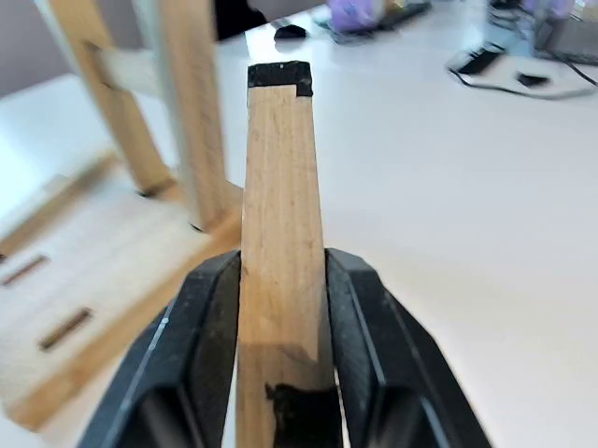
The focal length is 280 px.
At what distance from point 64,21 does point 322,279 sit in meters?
0.269

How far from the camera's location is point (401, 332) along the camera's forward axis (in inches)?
2.38

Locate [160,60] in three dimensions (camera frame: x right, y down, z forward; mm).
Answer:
(-71, -95, 151)

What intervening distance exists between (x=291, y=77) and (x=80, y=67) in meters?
0.191

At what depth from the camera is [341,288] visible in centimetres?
7.6

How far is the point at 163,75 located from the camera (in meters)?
0.156

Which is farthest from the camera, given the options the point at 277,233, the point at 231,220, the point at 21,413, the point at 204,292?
the point at 231,220

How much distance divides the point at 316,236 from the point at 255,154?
0.153 ft

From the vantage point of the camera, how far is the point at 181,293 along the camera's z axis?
70 millimetres

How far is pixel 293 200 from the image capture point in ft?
0.361

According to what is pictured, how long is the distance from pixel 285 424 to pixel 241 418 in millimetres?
12

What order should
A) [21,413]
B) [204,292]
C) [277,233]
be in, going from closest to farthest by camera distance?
[204,292] → [277,233] → [21,413]

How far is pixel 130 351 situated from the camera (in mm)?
61

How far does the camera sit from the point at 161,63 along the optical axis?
0.152 metres

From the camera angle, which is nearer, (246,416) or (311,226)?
(246,416)

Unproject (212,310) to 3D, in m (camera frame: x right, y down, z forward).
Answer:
(-0.019, 0.017, 0.067)

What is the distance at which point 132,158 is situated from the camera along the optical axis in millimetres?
266

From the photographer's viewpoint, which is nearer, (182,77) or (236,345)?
(236,345)

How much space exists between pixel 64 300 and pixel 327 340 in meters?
0.210

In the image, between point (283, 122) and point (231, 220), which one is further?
point (231, 220)

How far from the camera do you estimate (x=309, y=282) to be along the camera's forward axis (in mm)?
93

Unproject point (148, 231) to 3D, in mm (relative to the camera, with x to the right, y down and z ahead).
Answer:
(-124, -7, 240)

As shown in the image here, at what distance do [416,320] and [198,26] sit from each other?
0.175 metres
